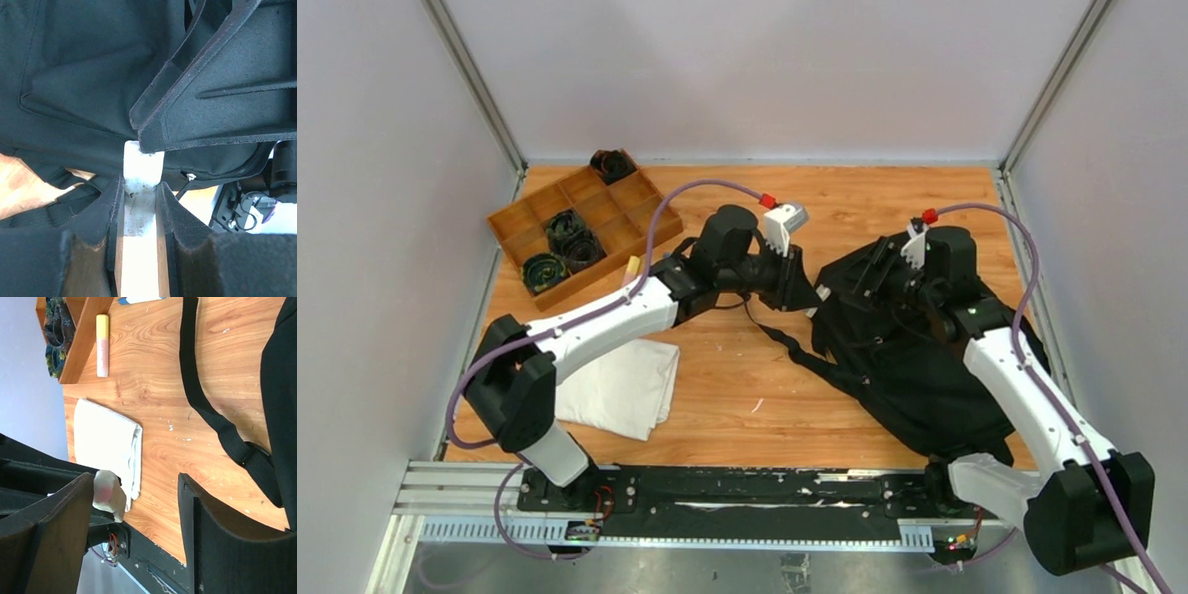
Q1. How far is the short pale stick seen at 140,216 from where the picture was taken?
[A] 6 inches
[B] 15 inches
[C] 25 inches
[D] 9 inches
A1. A

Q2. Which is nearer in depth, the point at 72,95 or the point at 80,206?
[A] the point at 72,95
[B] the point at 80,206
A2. A

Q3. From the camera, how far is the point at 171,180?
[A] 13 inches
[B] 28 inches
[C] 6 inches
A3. A

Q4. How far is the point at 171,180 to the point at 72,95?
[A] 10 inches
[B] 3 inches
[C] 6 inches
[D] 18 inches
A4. C

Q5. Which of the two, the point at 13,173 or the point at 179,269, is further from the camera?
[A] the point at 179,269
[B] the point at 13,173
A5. B

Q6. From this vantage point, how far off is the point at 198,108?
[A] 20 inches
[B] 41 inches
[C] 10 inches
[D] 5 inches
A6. D

